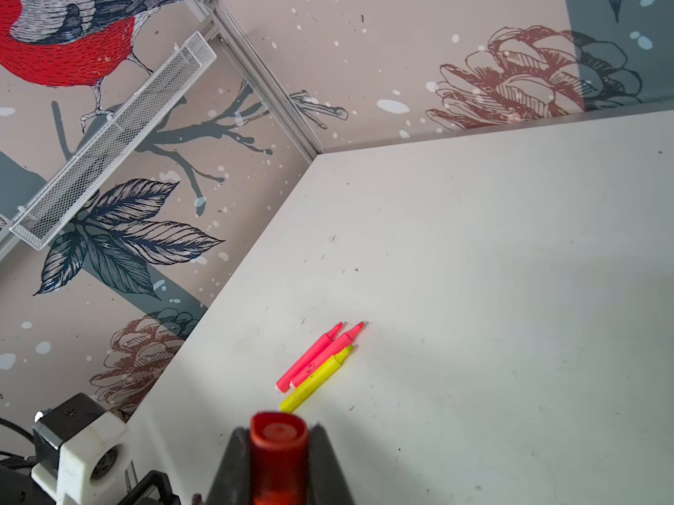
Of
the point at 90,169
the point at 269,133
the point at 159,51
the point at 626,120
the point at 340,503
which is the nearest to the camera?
the point at 340,503

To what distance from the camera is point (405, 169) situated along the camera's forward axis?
614mm

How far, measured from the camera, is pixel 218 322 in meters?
0.657

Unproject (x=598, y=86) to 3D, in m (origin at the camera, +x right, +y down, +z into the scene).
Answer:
(0.313, -0.191, 0.481)

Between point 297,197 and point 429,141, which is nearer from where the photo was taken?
point 429,141

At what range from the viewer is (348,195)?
0.669 m

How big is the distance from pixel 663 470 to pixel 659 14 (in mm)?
399

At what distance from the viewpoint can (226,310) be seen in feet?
2.198

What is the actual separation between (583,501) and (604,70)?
1.422 feet

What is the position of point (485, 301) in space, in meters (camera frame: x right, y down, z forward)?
(0.151, 0.048, 0.398)

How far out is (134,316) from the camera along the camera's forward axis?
2.225ft

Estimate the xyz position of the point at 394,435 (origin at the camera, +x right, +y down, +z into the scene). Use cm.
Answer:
(5.4, 17.0, 36.2)

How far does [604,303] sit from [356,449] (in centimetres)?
25.8

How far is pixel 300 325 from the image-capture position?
52.8cm

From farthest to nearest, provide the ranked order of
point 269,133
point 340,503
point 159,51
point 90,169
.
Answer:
1. point 269,133
2. point 159,51
3. point 90,169
4. point 340,503

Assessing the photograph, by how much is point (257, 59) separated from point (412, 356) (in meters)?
0.672

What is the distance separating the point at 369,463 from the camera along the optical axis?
0.357 metres

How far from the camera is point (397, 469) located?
1.124ft

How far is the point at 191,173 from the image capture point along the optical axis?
0.717m

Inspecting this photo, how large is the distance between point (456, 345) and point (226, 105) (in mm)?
655

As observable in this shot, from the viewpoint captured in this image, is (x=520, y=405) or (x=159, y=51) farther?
(x=159, y=51)

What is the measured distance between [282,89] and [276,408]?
0.650 meters

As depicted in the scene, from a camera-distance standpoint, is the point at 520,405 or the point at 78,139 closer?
the point at 520,405
